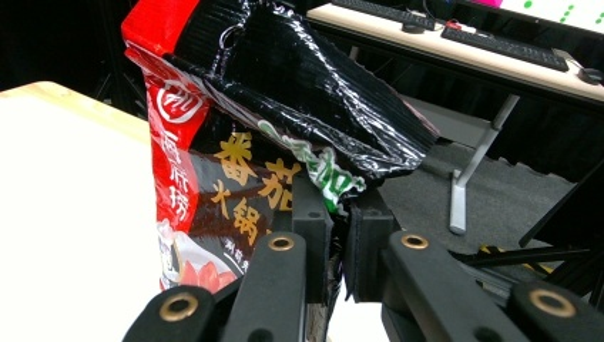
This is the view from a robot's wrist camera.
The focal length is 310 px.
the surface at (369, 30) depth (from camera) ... 40.1 in.
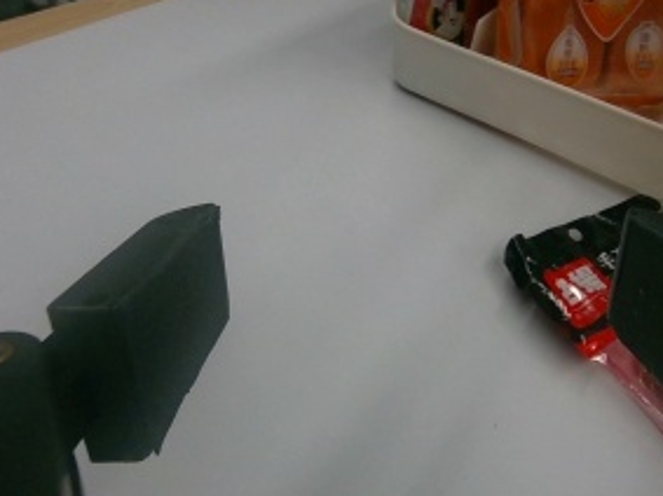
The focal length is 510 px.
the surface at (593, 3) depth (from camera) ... 11.6 in.
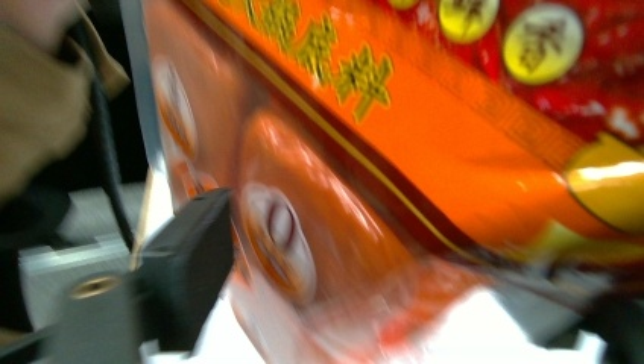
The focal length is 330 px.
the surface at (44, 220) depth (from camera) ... 13.0 in.
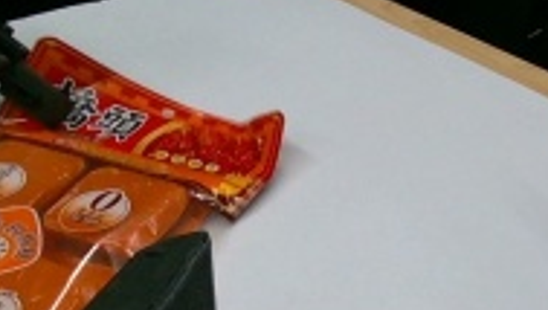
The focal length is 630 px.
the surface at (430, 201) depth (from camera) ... 14.6 in.
